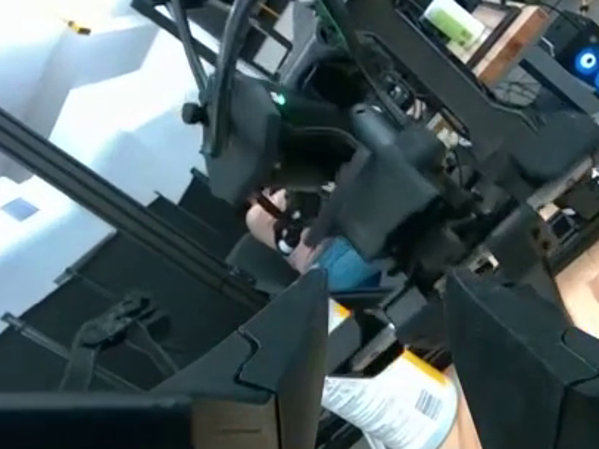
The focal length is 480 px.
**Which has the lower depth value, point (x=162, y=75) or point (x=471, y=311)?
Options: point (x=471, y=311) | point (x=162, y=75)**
point (x=471, y=311)

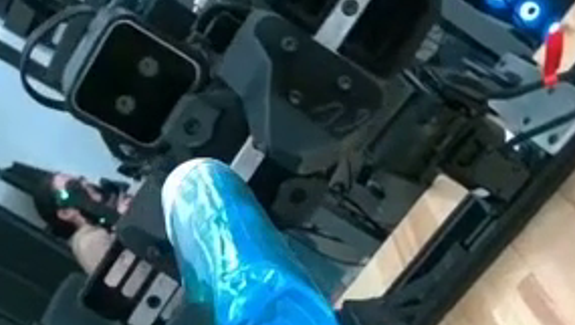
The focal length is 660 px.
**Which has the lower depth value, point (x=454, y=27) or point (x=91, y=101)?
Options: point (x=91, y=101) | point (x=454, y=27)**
point (x=91, y=101)

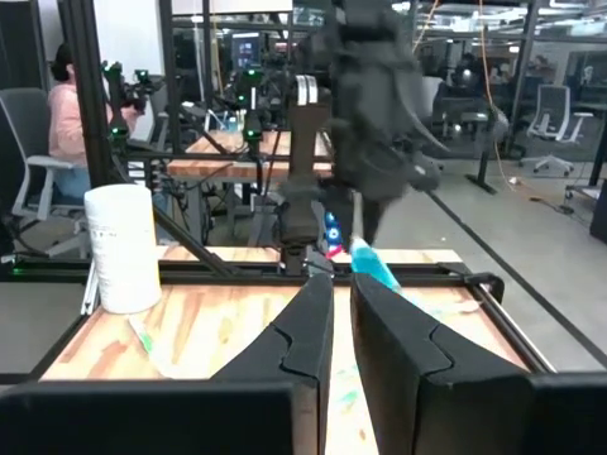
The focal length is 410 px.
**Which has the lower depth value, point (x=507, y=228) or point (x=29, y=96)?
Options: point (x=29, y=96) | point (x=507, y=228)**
point (x=29, y=96)

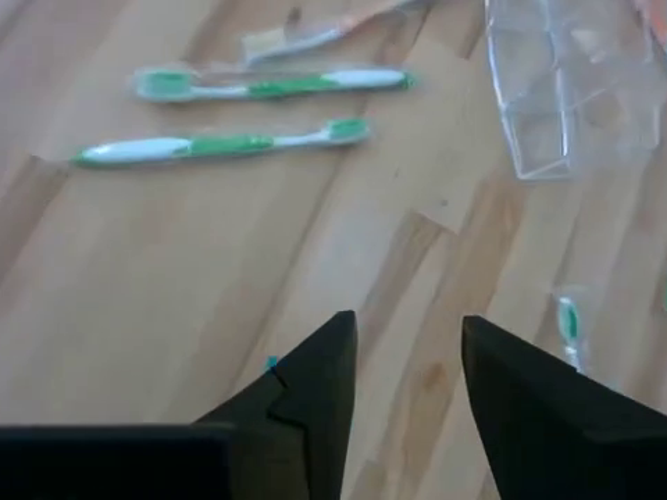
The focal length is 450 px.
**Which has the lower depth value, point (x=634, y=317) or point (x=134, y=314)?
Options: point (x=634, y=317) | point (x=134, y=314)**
point (x=134, y=314)

